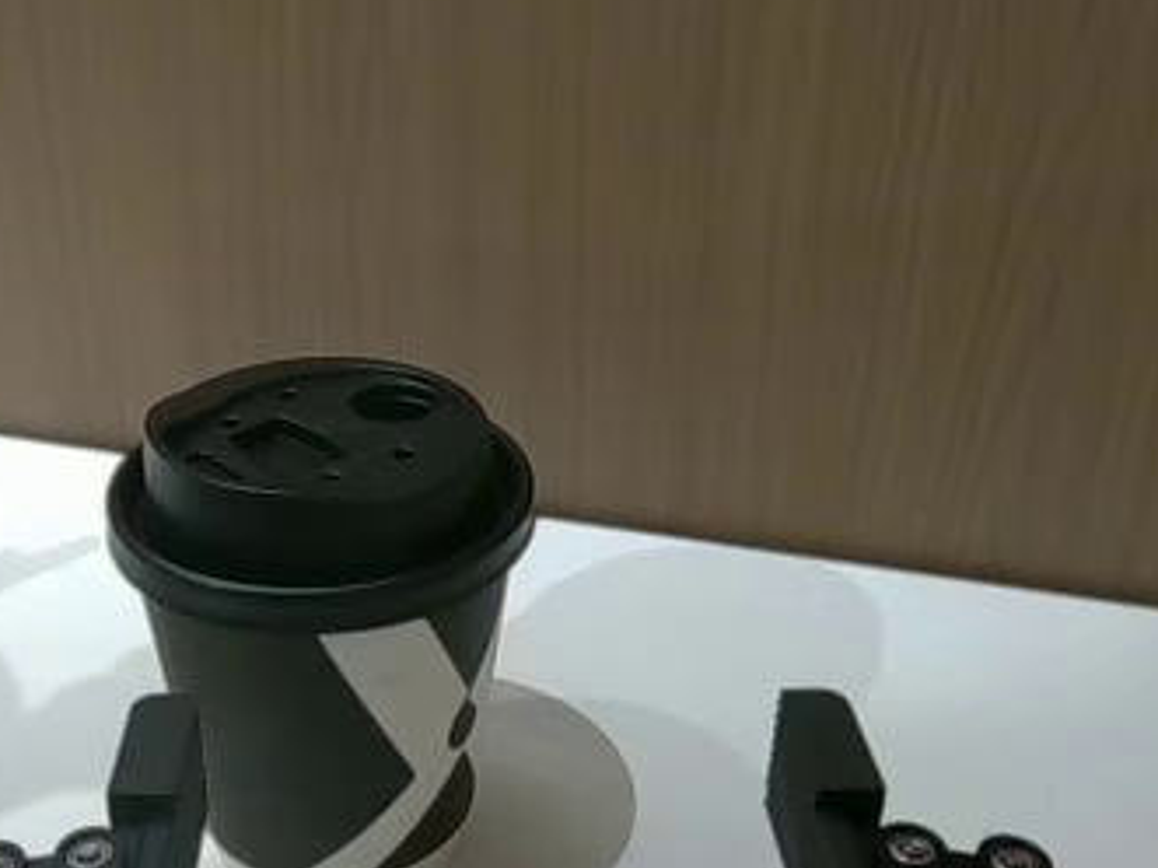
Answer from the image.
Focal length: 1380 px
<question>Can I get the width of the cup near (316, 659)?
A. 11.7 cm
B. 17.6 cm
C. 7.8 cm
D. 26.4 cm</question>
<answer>C. 7.8 cm</answer>
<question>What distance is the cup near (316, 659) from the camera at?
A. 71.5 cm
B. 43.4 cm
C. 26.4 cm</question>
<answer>C. 26.4 cm</answer>
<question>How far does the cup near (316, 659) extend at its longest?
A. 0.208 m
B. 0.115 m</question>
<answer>B. 0.115 m</answer>
